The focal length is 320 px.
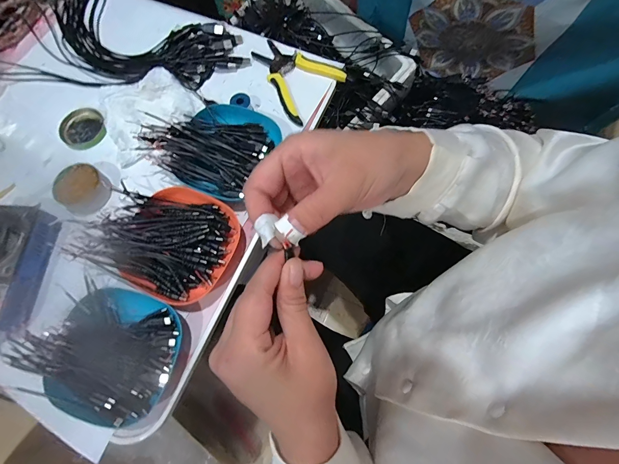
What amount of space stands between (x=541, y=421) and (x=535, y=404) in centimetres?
1.1

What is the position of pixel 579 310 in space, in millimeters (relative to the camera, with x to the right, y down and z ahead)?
(166, 48, 199)

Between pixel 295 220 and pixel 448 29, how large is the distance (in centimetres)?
80.5

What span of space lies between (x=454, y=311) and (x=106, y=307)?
0.39 meters

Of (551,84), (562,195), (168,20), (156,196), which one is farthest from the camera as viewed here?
(551,84)

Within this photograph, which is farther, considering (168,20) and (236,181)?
(168,20)

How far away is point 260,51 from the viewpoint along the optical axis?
52.7 centimetres

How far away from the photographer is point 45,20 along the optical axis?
0.56 meters

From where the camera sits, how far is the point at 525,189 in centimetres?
28.7

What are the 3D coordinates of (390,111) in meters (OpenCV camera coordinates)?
(0.184, -0.273, 0.735)

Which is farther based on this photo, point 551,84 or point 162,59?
point 551,84

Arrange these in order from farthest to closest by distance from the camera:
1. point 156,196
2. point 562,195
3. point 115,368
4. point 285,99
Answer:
point 285,99, point 156,196, point 115,368, point 562,195

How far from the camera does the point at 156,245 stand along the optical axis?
394 millimetres

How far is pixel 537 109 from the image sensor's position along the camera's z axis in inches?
32.75

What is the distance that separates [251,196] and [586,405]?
22.4 centimetres

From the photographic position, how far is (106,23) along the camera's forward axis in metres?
0.56

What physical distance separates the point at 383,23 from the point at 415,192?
691 millimetres

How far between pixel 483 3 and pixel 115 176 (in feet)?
2.53

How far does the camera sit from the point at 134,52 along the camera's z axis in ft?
1.79

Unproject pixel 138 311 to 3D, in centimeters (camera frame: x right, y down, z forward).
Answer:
(-21.0, 9.8, 39.9)

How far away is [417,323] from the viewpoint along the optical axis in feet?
0.99

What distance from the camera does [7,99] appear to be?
514 millimetres

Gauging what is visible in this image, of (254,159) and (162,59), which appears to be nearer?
(254,159)
